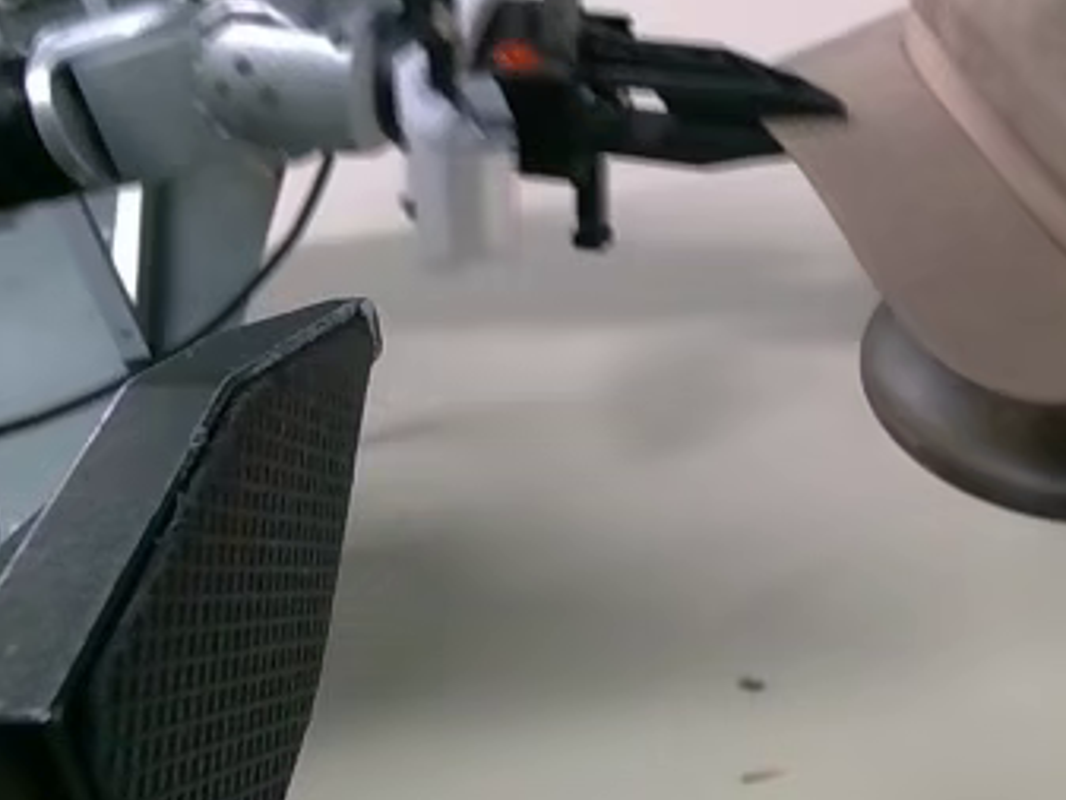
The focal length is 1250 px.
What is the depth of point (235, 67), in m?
0.421
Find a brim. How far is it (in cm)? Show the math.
Pixel: (937, 226)
Opposite edges: (900, 315), (1021, 203)
Apparent size = √((1021 - 900)² + (315 - 203)²) = 165 px
Physical size ≈ 5.0 cm
Depth = focal length · physical size / apparent size = 1250 · 5.0 / 165 = 37.9 cm
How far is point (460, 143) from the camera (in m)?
0.395
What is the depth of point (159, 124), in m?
0.440
